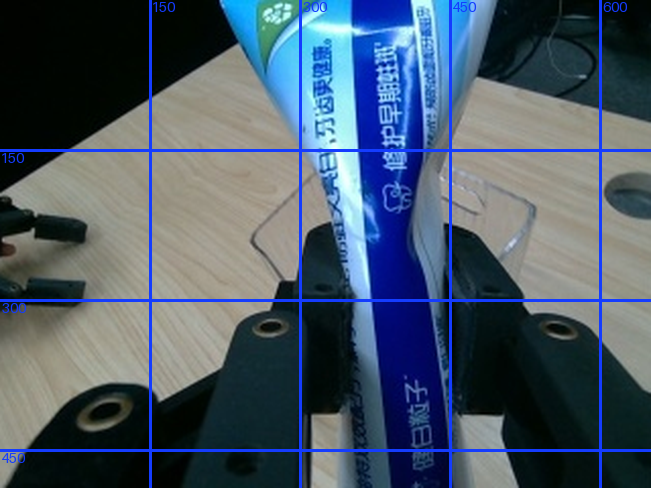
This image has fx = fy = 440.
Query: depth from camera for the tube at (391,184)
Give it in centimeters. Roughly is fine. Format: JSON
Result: {"result_cm": 8}
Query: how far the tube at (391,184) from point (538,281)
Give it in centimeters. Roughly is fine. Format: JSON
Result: {"result_cm": 25}
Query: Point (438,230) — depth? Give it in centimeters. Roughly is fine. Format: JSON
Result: {"result_cm": 8}
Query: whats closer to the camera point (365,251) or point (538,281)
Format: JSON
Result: {"result": "point (365,251)"}
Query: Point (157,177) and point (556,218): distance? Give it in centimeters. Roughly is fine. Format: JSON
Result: {"result_cm": 38}
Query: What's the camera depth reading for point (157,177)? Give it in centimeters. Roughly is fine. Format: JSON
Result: {"result_cm": 47}
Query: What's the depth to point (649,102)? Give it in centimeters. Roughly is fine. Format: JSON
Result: {"result_cm": 129}
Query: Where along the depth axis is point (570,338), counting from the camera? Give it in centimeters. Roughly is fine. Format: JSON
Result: {"result_cm": 7}
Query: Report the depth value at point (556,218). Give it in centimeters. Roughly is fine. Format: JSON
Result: {"result_cm": 32}
